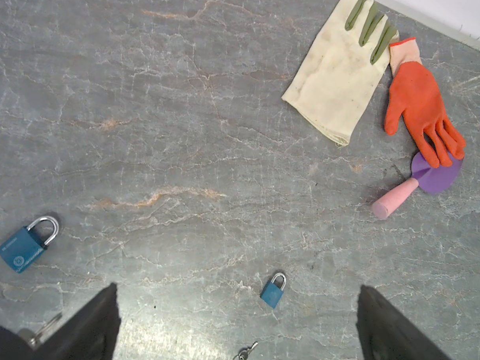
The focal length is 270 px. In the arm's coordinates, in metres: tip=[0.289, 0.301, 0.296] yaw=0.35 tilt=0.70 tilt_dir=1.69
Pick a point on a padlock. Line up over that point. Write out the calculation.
Padlock: at (23, 246)
Where the gripper would land: (195, 235)
Offset right in the picture ≈ -0.199 m
Offset up in the picture ≈ -0.008 m
Picture right, in the arm's axes = (cos(yaw), sin(yaw)) = (cos(0.35), sin(0.35)) = (0.939, 0.343)
Picture up, in the arm's axes = (-sin(yaw), cos(yaw)) = (-0.343, 0.939)
Move = offset right × picture right + offset up × picture up = -0.199 × (0.939, 0.343) + (-0.008) × (-0.343, 0.939) = (-0.184, -0.076) m
Target = tip + move = (0.289, 0.301) + (-0.184, -0.076) = (0.105, 0.225) m
Length of the move = √((-0.184)² + (-0.076)²) = 0.199 m
Lined up before moving (within 0.02 m)? 0.199 ≥ 0.02, so no
